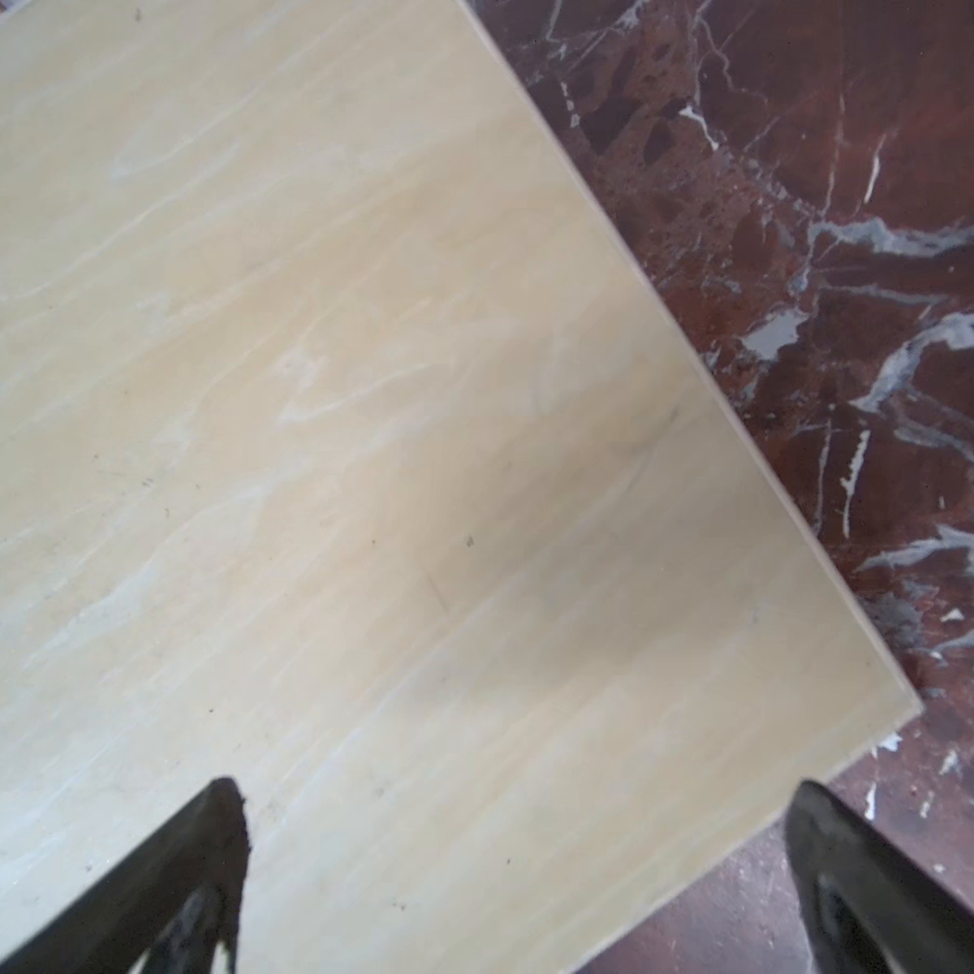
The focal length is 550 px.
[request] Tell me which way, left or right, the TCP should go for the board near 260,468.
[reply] left
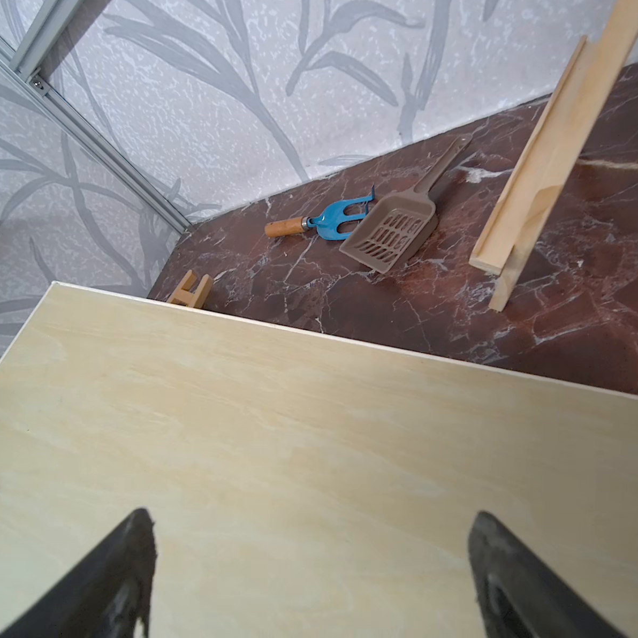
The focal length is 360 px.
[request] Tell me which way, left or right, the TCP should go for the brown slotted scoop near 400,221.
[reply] right
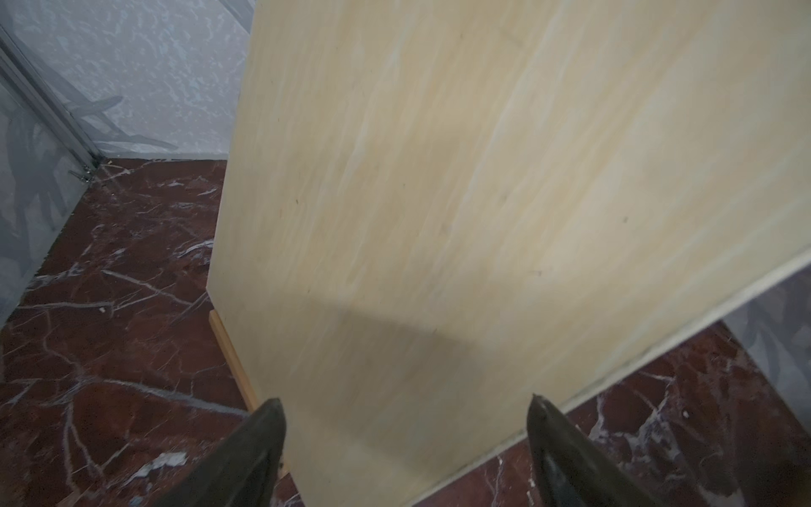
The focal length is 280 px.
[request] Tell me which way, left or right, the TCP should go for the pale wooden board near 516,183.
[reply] right
